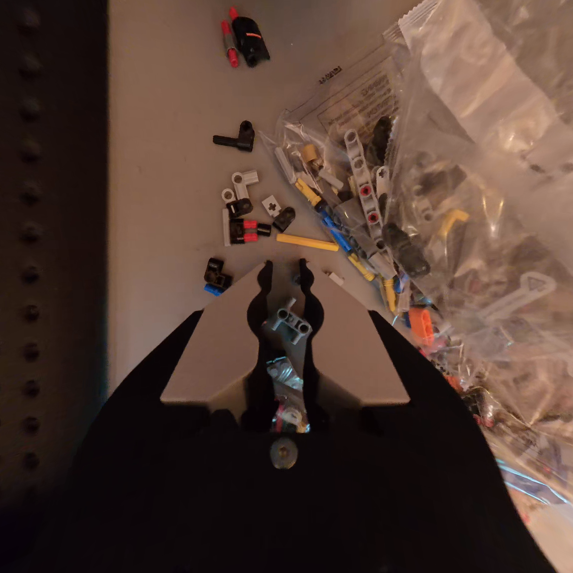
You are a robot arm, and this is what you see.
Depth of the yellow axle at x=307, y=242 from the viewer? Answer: 15.0cm
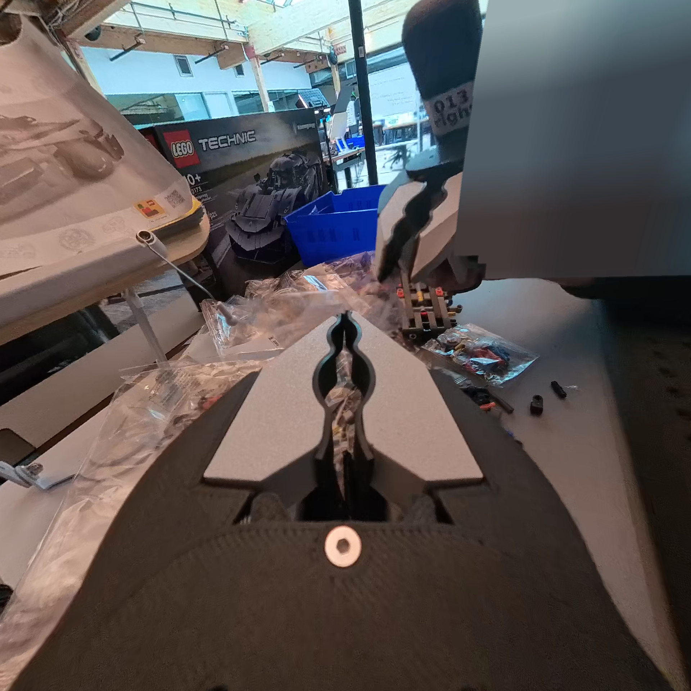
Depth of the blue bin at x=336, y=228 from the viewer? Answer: 51.7cm
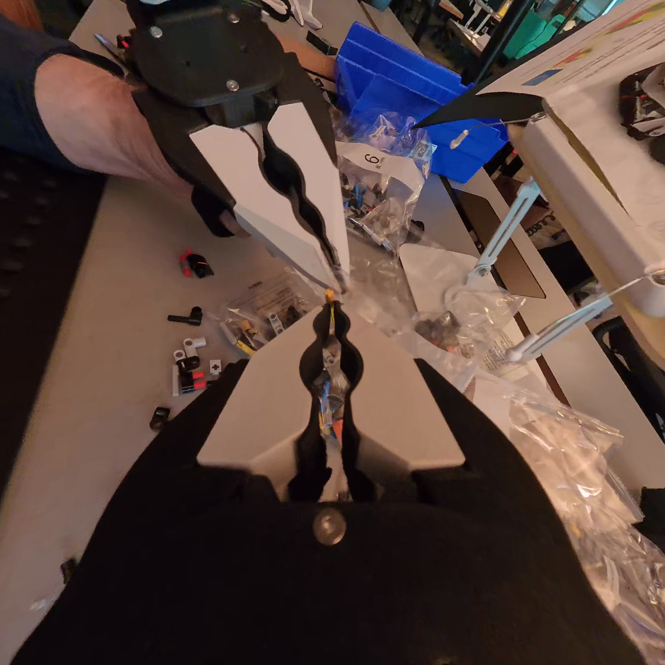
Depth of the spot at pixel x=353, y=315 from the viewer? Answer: 12.0cm
